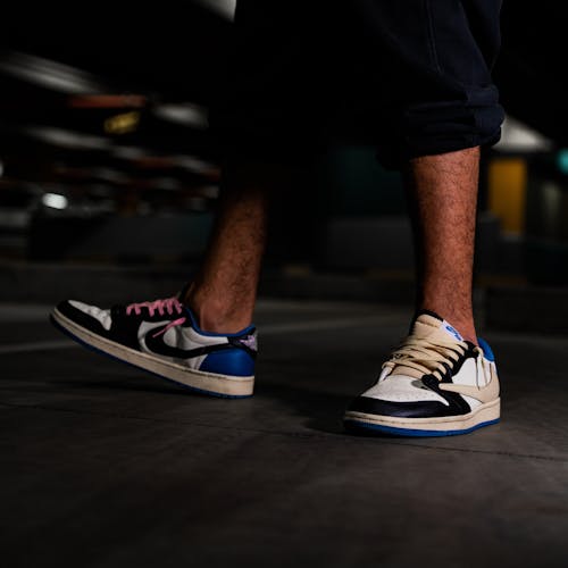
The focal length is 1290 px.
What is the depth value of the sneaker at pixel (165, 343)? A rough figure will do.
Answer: 1.8 m
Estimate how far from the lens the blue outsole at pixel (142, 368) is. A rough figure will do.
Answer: 1.8 m
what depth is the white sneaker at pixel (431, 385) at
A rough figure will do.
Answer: 1.6 m
